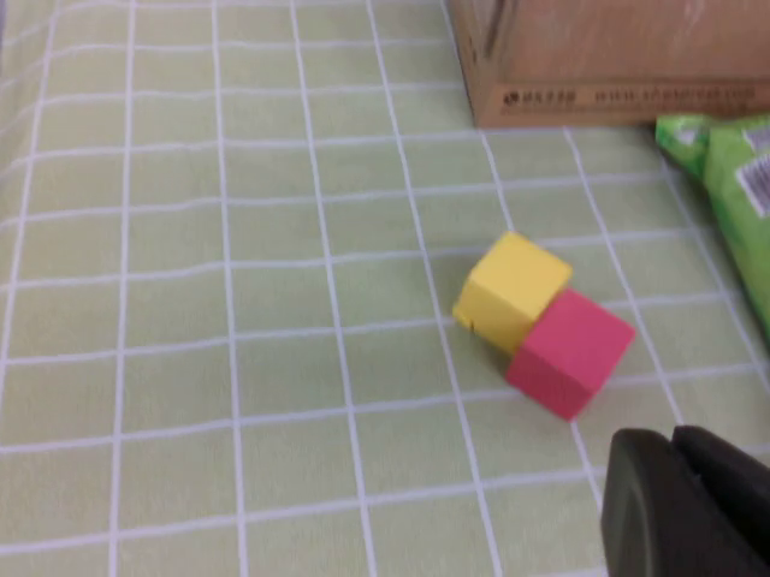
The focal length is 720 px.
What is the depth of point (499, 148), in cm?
41.4
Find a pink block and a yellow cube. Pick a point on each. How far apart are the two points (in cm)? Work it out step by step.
Pink block: pixel (562, 366), depth ≈ 29.7 cm
Yellow cube: pixel (509, 289), depth ≈ 31.6 cm
Gap in the image plane ≈ 3.7 cm
Depth gap = 31.6 - 29.7 = 1.9 cm
Total distance = √(gap in the image plane² + depth gap²) = √(3.7² + 1.9²) = 4.2 cm
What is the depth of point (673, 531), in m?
0.08
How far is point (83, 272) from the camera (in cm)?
34.4
